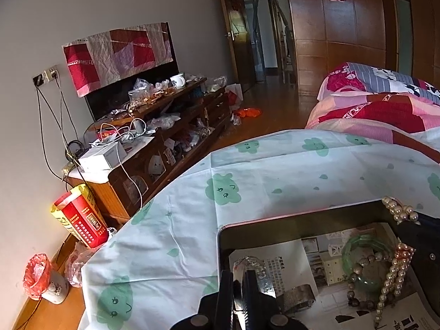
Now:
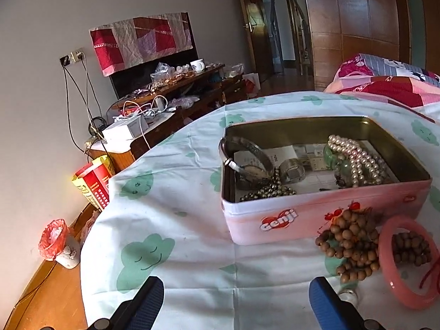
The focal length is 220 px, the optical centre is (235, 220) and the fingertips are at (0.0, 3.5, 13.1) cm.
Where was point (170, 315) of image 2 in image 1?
out of view
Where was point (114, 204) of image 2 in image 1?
out of view
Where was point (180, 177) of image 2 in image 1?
[165, 296]
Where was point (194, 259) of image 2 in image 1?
out of view
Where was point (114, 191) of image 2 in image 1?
[90, 308]
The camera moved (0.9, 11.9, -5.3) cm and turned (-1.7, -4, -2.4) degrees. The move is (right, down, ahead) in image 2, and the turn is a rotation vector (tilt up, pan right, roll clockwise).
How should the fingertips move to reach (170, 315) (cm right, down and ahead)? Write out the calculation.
In image 1: out of view, so can't triangulate
Depth by eye ~ 13.9 cm
Right of the camera ~ -4.5 cm
Down from the camera ~ 6.7 cm
From the fingertips = (right, down, depth) - fingertips = (-4.5, 6.7, 13.9) - (0.0, 3.5, 13.1) = (-4.5, 3.2, 0.8) cm
If I closed now, would that point be between the fingertips? no
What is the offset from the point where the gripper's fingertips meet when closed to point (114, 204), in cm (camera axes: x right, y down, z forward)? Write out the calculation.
In image 1: out of view, so can't triangulate
Depth by eye ~ 23.7 cm
Right of the camera ~ -14.6 cm
Down from the camera ~ -1.9 cm
From the fingertips = (right, down, depth) - fingertips = (-14.6, -1.9, 23.7) - (0.0, 3.5, 13.1) = (-14.6, -5.4, 10.6) cm
If I closed now, would that point be between the fingertips? no
